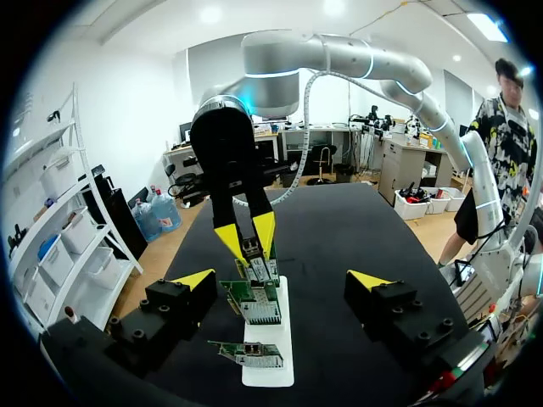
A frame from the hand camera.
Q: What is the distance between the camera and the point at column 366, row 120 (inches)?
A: ~79.5 in
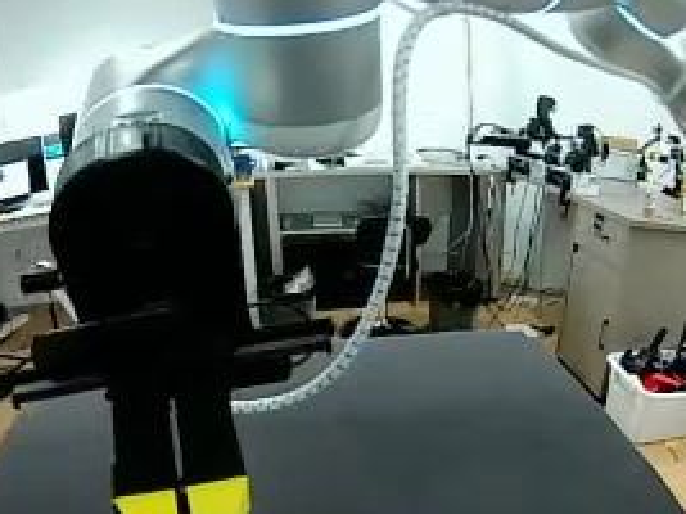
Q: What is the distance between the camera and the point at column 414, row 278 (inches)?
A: ~103.2 in
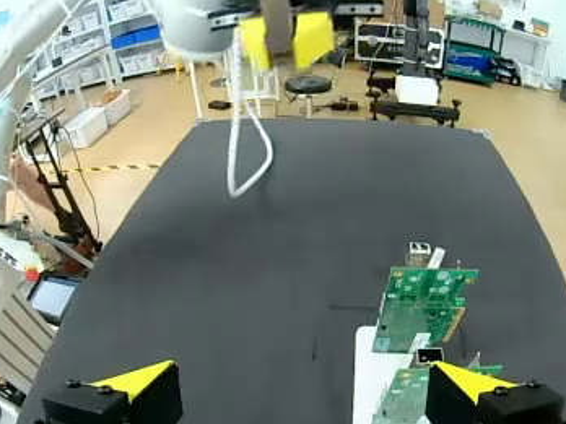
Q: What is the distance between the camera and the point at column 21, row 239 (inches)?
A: ~20.5 in
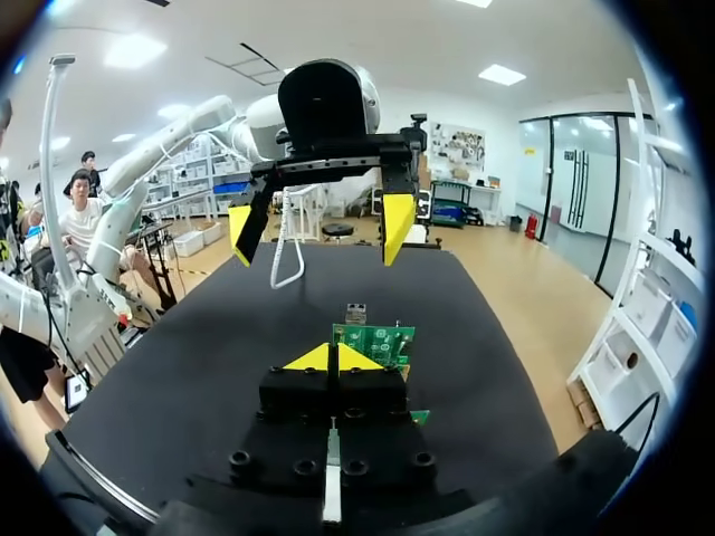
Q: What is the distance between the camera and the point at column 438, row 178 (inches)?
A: ~155.2 in
